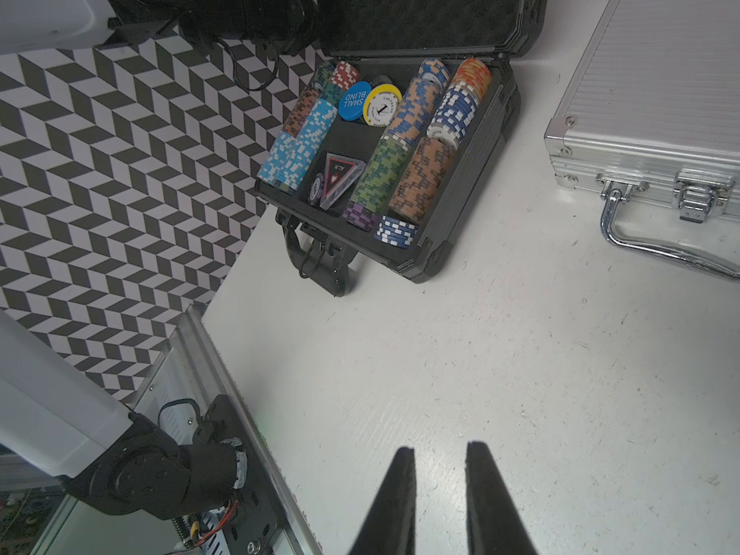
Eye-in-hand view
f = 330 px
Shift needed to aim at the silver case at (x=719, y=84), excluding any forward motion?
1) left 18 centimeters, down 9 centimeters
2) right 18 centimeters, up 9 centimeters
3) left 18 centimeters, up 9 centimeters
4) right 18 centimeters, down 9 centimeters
2)
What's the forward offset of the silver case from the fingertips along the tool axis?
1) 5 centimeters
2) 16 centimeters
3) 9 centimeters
2)
